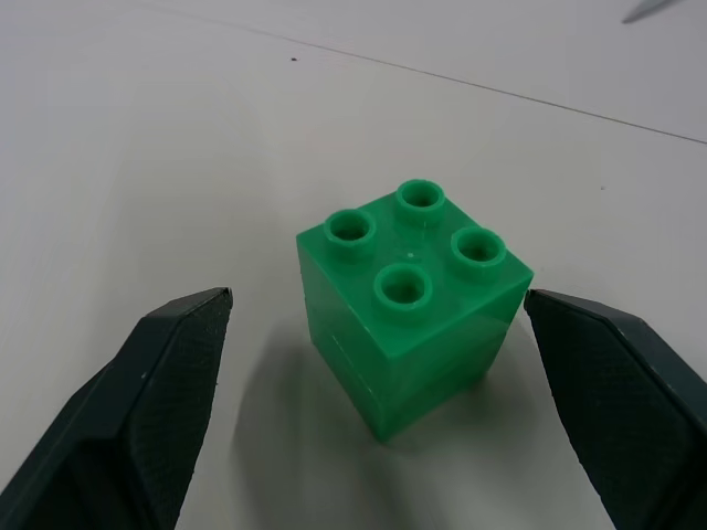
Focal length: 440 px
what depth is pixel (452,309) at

7.9 centimeters

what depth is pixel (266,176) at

16.4 centimeters

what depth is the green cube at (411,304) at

7.5 centimeters

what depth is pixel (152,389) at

6.1 centimeters

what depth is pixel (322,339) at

10.6 centimeters

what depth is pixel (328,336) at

10.0 centimeters

